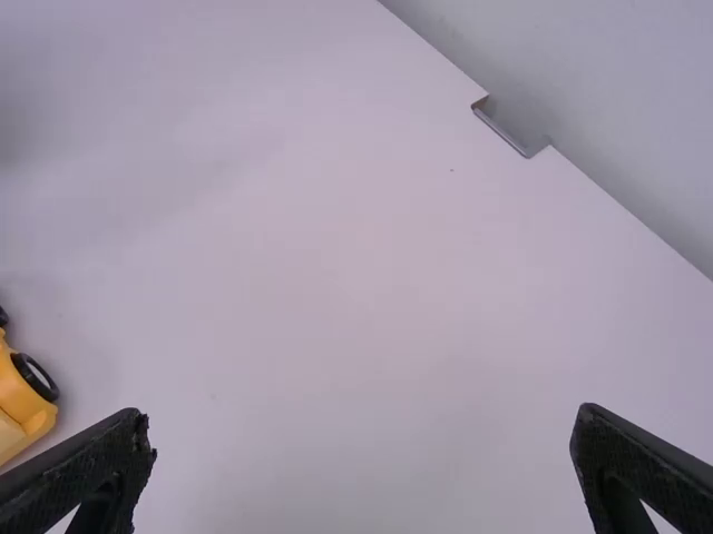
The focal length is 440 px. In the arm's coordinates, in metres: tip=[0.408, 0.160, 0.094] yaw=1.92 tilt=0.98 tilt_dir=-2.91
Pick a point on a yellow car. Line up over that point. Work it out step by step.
Yellow car: pixel (28, 389)
Where the gripper would land: (315, 479)
Offset right in the picture ≈ -0.127 m
Offset up in the picture ≈ 0.032 m
Picture right, in the arm's axes = (cos(yaw), sin(yaw)) = (cos(1.92), sin(1.92)) = (-0.342, 0.940)
Picture up, in the arm's axes = (-sin(yaw), cos(yaw)) = (-0.940, -0.342)
Move = offset right × picture right + offset up × picture up = -0.127 × (-0.342, 0.940) + 0.032 × (-0.940, -0.342) = (0.013, -0.130) m
Goal = tip + move = (0.408, 0.160) + (0.013, -0.130) = (0.421, 0.030) m
Length of the move = √(0.013² + (-0.130)²) = 0.131 m
Lined up before the move (within 0.02 m)? 0.131 ≥ 0.02, so no
